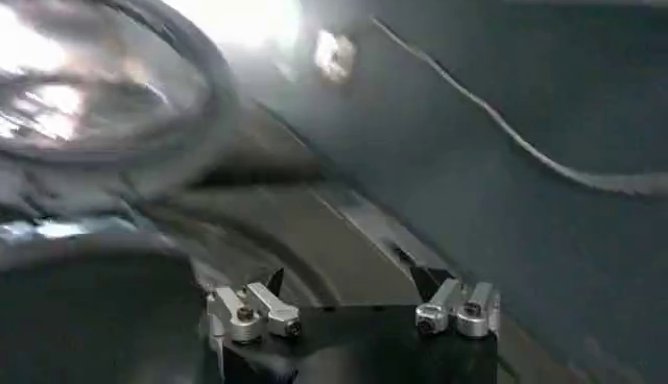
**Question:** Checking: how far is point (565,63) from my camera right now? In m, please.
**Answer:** 0.489 meters

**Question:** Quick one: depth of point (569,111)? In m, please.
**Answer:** 0.498 meters

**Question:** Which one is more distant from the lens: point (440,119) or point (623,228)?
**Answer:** point (440,119)

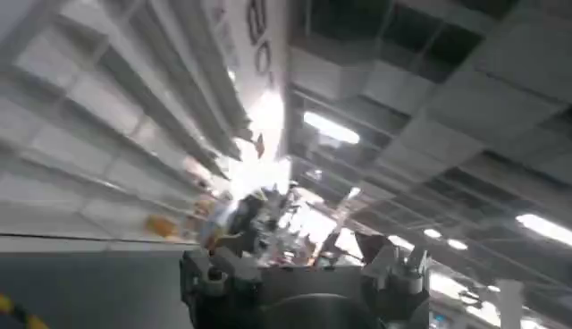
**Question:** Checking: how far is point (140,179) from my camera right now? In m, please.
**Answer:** 2.533 meters

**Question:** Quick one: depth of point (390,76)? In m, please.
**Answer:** 4.833 meters

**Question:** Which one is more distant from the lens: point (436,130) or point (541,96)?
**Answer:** point (436,130)

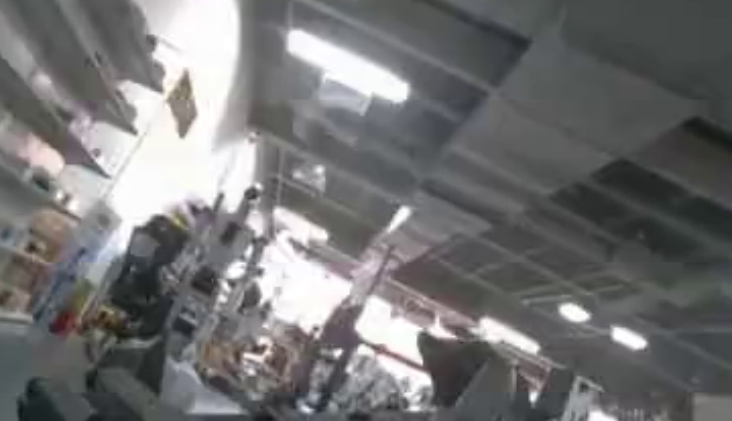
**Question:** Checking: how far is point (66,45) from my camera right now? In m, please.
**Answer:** 2.825 meters

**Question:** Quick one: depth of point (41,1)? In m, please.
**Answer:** 2.417 meters

